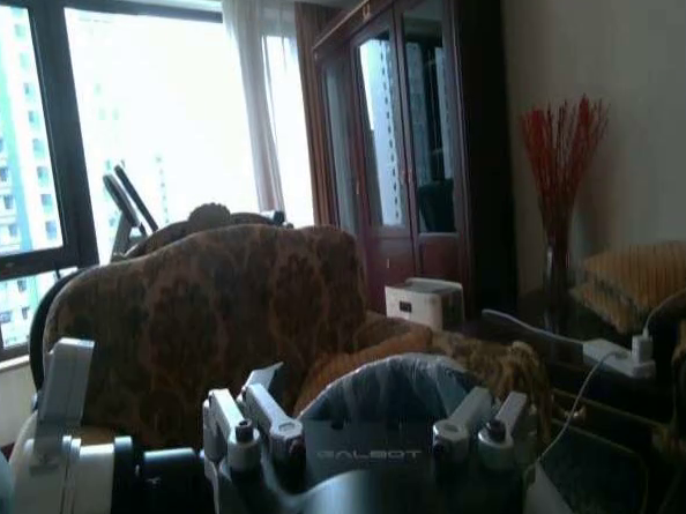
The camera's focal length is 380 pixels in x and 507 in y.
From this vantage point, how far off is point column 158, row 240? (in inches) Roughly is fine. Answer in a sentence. The camera sees point column 158, row 240 at a depth of 48 in.
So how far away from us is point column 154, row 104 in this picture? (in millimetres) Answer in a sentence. The camera is separated from point column 154, row 104 by 3102 mm.
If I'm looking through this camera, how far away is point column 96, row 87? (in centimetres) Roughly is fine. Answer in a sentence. The distance from the camera to point column 96, row 87 is 290 cm.
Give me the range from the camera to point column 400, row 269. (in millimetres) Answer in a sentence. In this image, the depth of point column 400, row 269 is roughly 2624 mm.
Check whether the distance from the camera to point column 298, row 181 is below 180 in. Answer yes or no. yes
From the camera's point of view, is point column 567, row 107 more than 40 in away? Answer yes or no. yes
